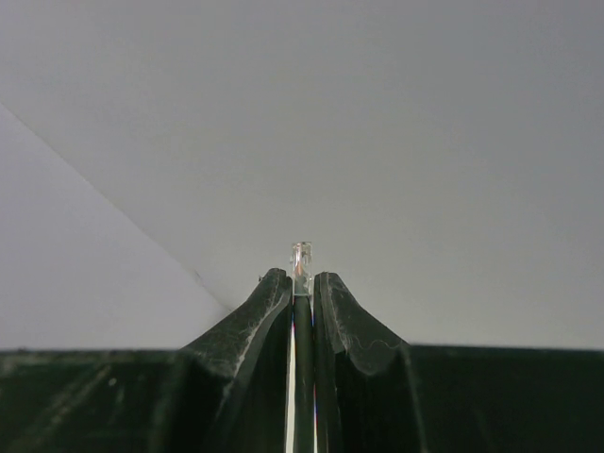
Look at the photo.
| distance from camera to the spot at pixel (375, 299) | 0.69 m. |
| the spot at pixel (540, 310)/the spot at pixel (361, 73) farther from lens | The spot at pixel (540, 310). |
| the spot at pixel (106, 192) observed depth | 0.94 m. |
| depth of the spot at pixel (159, 308) | 1.01 m. |
| depth of the spot at pixel (324, 33) | 0.38 m. |
| the spot at pixel (41, 61) depth from viewpoint | 0.67 m. |
| the spot at pixel (41, 61) ↔ the spot at pixel (361, 73) distance | 0.57 m. |
